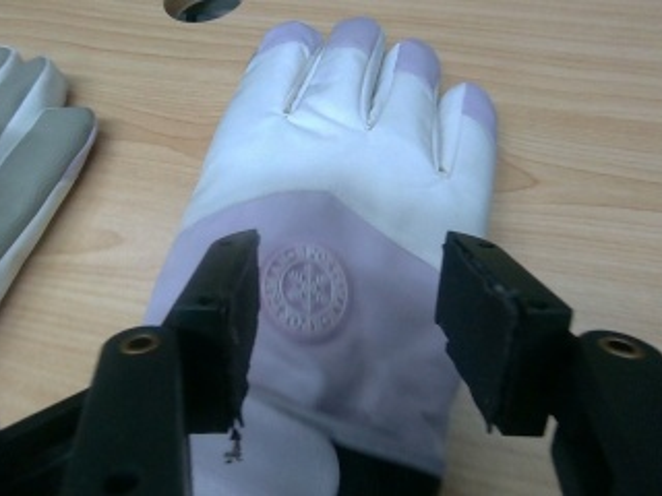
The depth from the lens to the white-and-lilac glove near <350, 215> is 0.144 m.
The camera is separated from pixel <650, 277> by 0.167 m.
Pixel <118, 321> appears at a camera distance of 0.168 m.
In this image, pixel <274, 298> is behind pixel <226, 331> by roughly 0.058 m.
